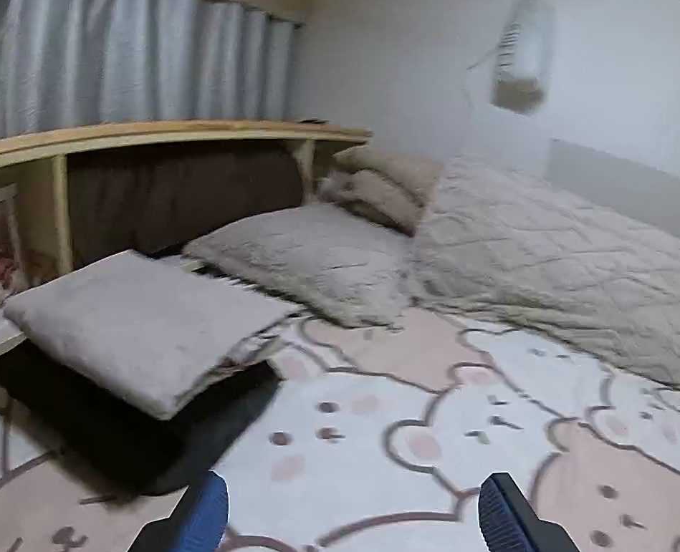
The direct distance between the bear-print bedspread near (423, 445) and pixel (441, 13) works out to 127.1cm.
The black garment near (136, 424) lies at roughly 34.7cm from the camera.
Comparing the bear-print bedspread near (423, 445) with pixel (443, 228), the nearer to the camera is the bear-print bedspread near (423, 445).
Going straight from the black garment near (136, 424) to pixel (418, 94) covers 124.9cm.
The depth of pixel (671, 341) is 68.3cm.
